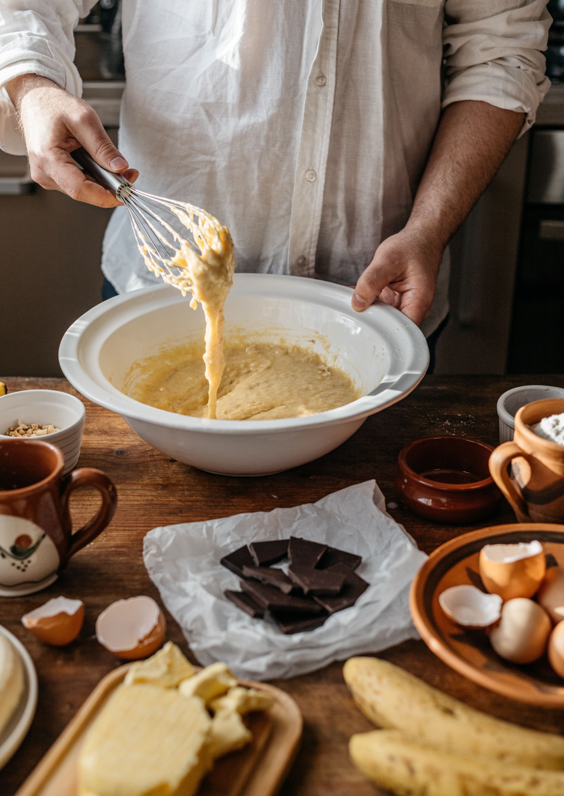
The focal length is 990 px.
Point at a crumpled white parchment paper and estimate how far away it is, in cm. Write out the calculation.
Pixel: (262, 638)
Edge pixels: (162, 595), (418, 569)
Apparent size = √((418 − 162)² + (595 − 569)²) = 257 px
Physical size ≈ 18.6 cm
Distance from the camera = focal length × physical size / apparent size = 990 × 18.6 / 257 = 71.6 cm
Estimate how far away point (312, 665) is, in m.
0.67
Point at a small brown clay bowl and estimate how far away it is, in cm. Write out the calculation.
Pixel: (447, 479)
Edge pixels: (398, 462), (500, 497)
Apparent size = √((500 − 398)² + (497 − 462)²) = 108 px
Physical size ≈ 8.8 cm
Distance from the camera = focal length × physical size / apparent size = 990 × 8.8 / 108 = 80.7 cm
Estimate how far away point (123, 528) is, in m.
0.79
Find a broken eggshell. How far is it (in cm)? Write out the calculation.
Pixel: (131, 628)
Edge pixels: (96, 635), (165, 621)
Apparent size = √((165 − 96)² + (635 − 621)²) = 70 px
Physical size ≈ 4.8 cm
Distance from the camera = focal length × physical size / apparent size = 990 × 4.8 / 70 = 67.9 cm
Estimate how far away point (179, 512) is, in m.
0.81
